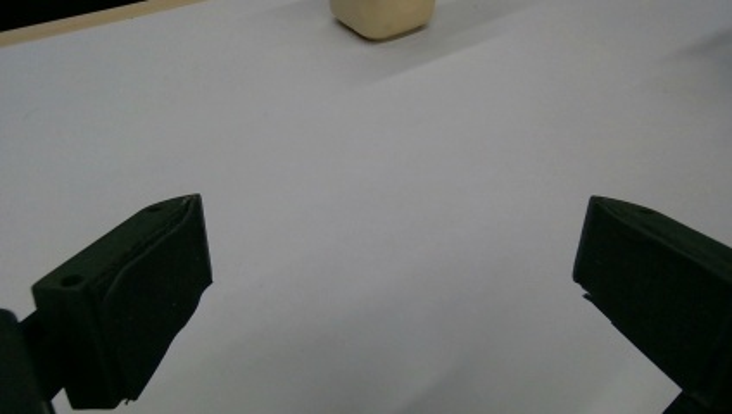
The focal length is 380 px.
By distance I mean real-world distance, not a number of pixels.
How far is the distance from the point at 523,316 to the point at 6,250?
26.5 centimetres

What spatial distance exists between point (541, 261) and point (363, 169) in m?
0.114

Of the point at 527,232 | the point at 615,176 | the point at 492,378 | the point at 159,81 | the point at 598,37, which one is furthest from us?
the point at 598,37

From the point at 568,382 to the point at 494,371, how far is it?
31mm

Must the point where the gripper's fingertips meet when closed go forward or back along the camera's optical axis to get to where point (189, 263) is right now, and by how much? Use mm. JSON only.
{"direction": "back", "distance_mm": 28}

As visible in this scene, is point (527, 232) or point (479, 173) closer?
point (527, 232)

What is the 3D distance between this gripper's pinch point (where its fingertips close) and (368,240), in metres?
0.092

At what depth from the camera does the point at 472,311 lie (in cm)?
17.6

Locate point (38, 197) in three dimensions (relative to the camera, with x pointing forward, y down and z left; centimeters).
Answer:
(22.0, -0.6, 19.4)

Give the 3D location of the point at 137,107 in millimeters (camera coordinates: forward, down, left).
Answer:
(277, -74, 171)

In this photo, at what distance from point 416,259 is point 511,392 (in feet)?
0.238

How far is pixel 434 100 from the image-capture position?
0.285 m

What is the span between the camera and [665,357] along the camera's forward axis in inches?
2.78

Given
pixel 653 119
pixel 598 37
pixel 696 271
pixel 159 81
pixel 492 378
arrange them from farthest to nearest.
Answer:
pixel 598 37, pixel 159 81, pixel 653 119, pixel 492 378, pixel 696 271

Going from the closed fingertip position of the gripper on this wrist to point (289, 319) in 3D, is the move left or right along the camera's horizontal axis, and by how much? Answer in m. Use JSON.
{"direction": "left", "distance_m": 0.045}

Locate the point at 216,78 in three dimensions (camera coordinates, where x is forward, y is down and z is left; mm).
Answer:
(303, -105, 121)

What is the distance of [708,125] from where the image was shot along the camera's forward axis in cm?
26.8

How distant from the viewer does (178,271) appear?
79 millimetres

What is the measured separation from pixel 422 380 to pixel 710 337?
112mm

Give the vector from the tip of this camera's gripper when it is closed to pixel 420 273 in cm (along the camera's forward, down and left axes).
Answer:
(7.7, 3.1, -1.7)

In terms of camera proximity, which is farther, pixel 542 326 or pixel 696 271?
pixel 542 326

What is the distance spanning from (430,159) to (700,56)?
289mm

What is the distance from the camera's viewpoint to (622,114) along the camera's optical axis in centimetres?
27.5

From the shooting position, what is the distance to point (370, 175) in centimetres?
23.3

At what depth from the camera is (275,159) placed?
0.794 ft

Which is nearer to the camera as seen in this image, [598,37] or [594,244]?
[594,244]

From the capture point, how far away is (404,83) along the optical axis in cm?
30.0
